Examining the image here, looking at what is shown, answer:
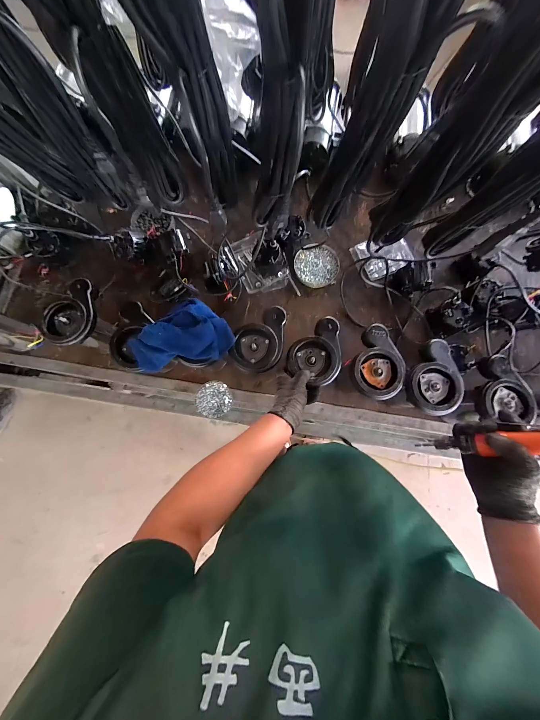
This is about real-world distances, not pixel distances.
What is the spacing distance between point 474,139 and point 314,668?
0.466 m

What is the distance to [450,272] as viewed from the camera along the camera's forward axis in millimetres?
808

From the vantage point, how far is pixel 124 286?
81.2 centimetres

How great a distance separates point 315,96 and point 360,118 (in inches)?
14.14

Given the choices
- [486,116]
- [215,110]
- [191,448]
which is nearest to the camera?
[486,116]

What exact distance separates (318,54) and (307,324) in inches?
22.10

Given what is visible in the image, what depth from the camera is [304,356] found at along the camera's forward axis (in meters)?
0.598

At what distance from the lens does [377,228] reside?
42.8 centimetres

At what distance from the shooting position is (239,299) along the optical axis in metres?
0.788

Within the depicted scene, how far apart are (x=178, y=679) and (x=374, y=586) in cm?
16.0

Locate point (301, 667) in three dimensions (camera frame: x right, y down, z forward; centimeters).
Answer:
(2.1, 19.9, 16.4)

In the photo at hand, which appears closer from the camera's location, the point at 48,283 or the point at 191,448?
the point at 48,283

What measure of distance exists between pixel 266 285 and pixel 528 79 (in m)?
0.630

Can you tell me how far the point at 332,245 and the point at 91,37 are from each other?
0.700m

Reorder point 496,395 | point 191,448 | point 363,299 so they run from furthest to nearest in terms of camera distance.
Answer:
point 191,448, point 363,299, point 496,395

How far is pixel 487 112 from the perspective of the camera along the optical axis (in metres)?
0.227

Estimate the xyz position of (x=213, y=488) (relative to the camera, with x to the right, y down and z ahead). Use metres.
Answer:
(-0.086, 0.192, 0.380)

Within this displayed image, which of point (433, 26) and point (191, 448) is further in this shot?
point (191, 448)

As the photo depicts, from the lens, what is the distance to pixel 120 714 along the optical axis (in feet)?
0.474

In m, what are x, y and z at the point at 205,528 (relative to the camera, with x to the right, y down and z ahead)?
(-0.092, 0.240, 0.362)

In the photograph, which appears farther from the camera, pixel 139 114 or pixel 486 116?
pixel 139 114

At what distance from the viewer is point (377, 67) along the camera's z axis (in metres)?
0.237

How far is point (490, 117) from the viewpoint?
0.230 m
